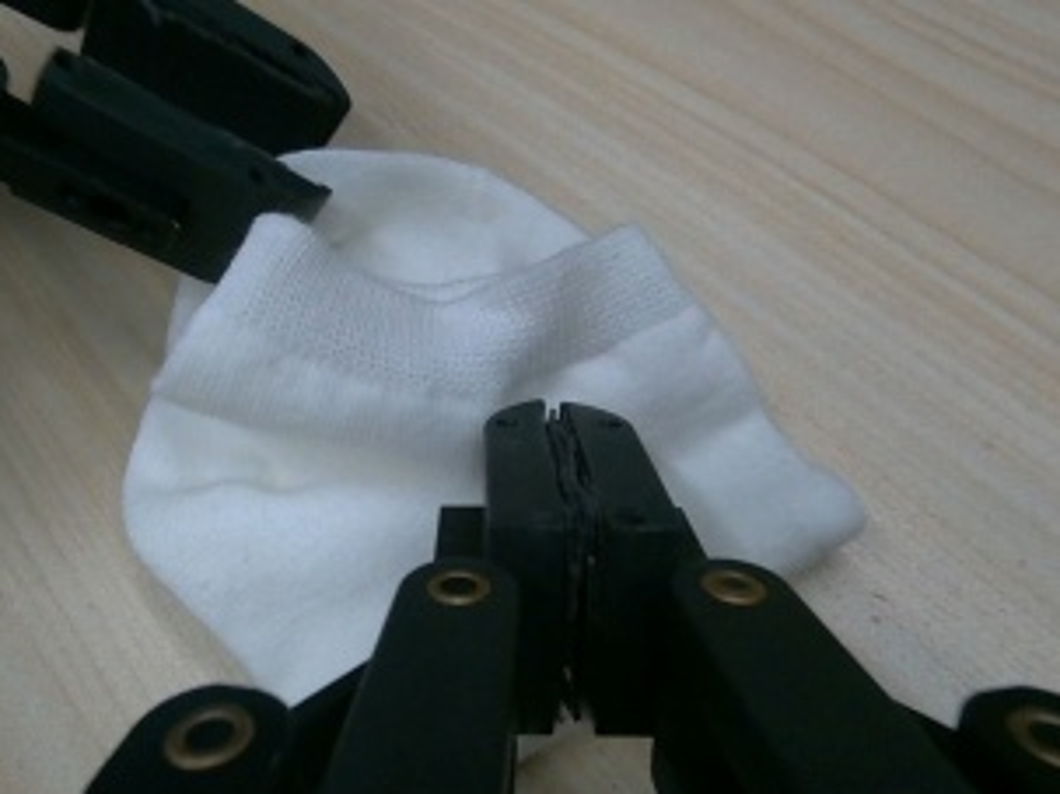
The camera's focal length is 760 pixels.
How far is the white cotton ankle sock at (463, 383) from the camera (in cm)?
9.9
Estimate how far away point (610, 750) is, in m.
0.103
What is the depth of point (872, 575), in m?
0.109
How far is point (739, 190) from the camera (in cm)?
13.9
